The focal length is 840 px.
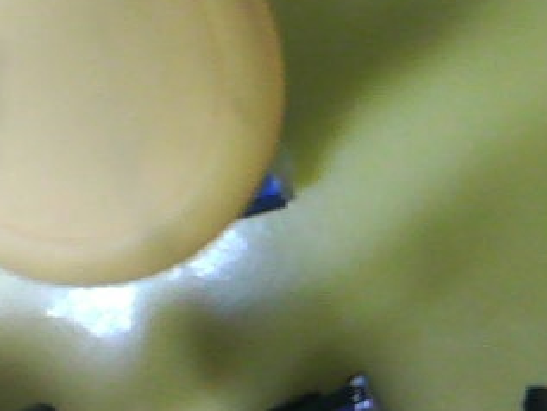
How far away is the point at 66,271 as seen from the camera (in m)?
0.084

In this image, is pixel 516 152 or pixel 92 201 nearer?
pixel 92 201

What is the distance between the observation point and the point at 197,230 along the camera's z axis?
0.084 meters

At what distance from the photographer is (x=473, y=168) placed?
15.1cm

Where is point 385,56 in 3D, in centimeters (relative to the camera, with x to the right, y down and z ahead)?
(2.0, -2.7, 15.2)

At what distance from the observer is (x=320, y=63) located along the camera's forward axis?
0.153 metres

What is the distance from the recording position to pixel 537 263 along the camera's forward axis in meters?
0.150

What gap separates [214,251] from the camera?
156 millimetres

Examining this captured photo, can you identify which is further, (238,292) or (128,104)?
(238,292)

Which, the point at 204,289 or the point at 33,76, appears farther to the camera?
the point at 204,289

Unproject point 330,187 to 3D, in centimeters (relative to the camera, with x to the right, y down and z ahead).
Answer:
(1.0, -0.3, 15.3)

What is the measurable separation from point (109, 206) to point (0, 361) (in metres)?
0.091

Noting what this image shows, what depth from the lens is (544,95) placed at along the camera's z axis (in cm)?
14.9

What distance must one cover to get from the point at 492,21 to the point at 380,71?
2.1 cm

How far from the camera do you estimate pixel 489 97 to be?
5.91 inches

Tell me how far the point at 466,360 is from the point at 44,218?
0.094 m

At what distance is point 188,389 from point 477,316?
55 millimetres

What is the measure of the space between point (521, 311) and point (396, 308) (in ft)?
0.074

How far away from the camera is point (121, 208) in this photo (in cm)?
8.2

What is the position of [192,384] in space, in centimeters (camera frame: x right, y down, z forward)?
(-1.5, 3.3, 15.7)
